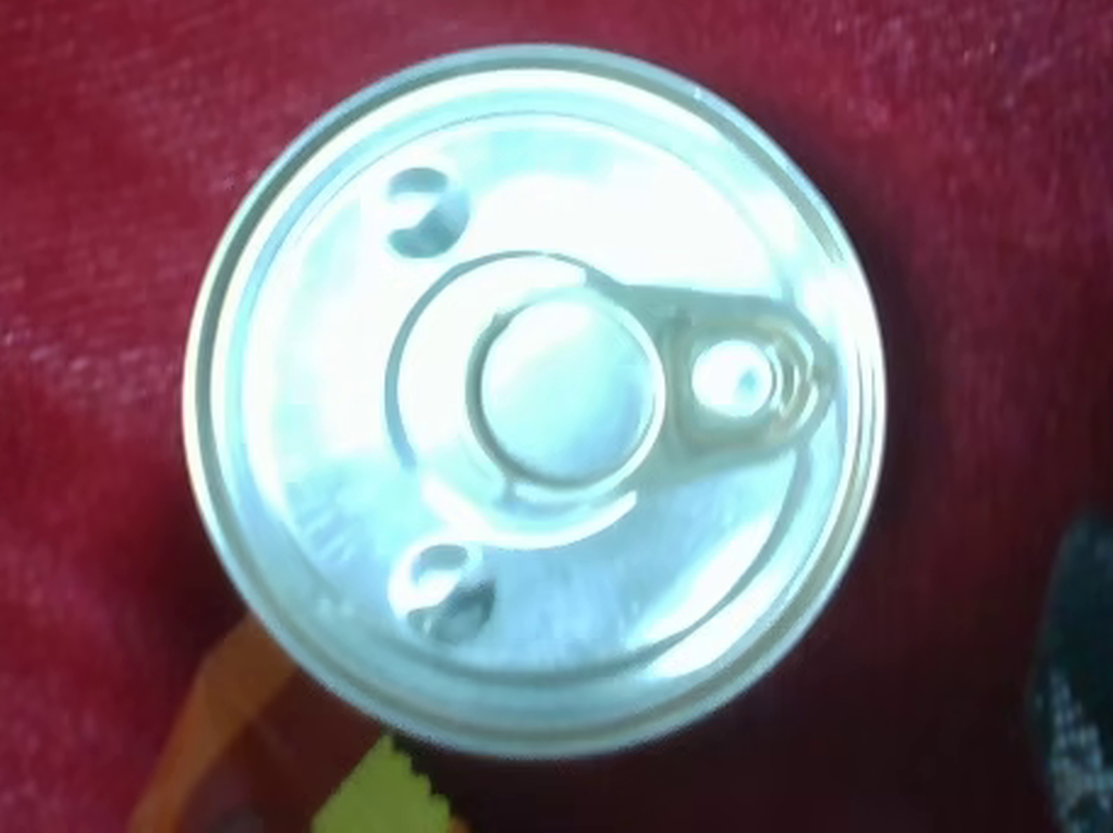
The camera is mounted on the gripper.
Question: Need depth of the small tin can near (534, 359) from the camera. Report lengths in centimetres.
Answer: 14 centimetres from the camera.

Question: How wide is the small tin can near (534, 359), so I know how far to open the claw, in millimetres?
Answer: 67 millimetres, roughly.

